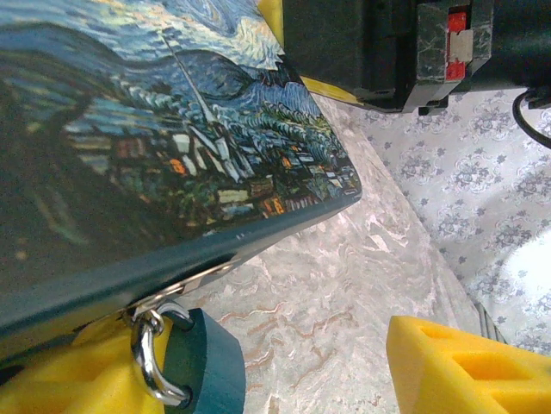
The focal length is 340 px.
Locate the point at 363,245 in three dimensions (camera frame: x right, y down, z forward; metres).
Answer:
(0.081, 0.034, 0.302)

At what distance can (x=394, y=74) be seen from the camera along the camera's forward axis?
4.95 inches

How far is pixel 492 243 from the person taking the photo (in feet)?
1.748

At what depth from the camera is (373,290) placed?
27.0 cm

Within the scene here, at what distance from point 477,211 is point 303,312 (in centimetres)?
46.8

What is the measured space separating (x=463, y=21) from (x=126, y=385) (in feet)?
0.441

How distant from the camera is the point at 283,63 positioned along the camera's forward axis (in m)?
0.104

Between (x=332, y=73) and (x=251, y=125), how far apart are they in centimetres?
6.7

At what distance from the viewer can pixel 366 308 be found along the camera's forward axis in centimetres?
24.5

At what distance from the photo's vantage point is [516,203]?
507 millimetres

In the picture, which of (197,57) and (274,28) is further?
(274,28)

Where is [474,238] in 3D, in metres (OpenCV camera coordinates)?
(0.326, 0.051, 0.543)

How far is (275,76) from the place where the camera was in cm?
9.5

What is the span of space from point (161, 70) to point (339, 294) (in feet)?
0.642

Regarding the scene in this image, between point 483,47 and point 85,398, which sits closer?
point 85,398

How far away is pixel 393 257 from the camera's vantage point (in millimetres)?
348

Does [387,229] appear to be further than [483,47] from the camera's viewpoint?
Yes

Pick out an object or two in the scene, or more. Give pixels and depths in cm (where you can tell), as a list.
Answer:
- bright silver shackle [148,360]: 6.4 cm
- metal hasp [202,278]
- painted box [173,129]: 5.5 cm
